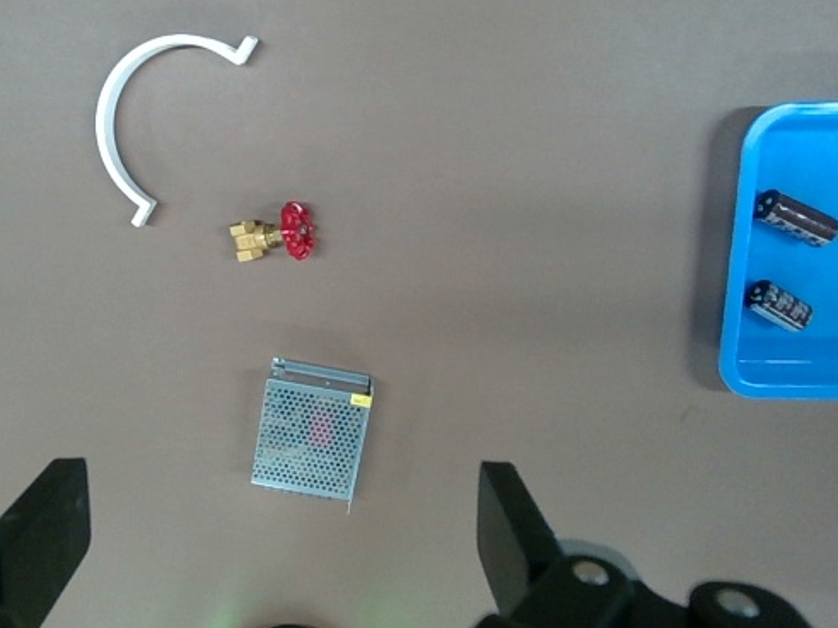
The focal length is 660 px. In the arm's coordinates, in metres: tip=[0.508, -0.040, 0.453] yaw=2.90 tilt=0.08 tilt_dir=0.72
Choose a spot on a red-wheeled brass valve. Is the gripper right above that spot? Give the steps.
Red-wheeled brass valve: at (277, 234)
Spot straight below the gripper: (337, 237)
Error right in the picture ~ -0.054 m
Error up in the picture ~ 0.006 m
Picture right, in the arm's axes = (cos(yaw), sin(yaw)) = (cos(2.90), sin(2.90)) = (-0.971, 0.239)
Picture up, in the arm's axes = (-sin(yaw), cos(yaw)) = (-0.239, -0.971)
Move = error right * picture right + error up * picture up = -0.054 * (-0.971, 0.239) + 0.006 * (-0.239, -0.971) = (0.051, -0.019) m
New position = tip + move = (0.508, -0.040) + (0.051, -0.019) = (0.559, -0.059) m
Length of the move = sqrt(0.051**2 + (-0.019)**2) = 0.054 m
Lined up (within 0.02 m)? 0.054 >= 0.02, so no
